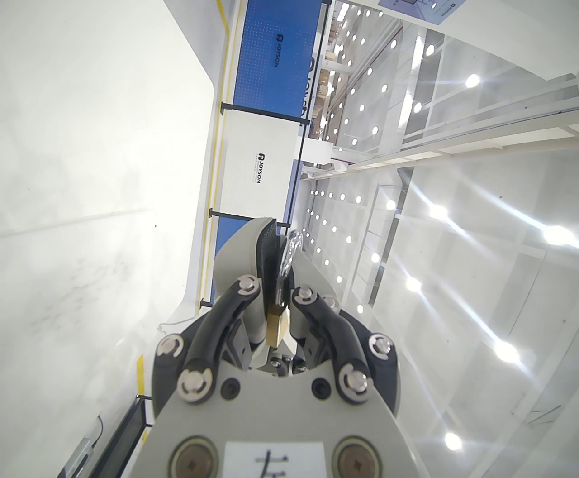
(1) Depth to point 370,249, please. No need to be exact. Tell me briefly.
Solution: 31 ft or so.
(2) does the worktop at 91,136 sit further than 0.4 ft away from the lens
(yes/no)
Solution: yes
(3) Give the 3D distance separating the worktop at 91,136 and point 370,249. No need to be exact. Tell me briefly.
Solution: Looks like 33 ft.
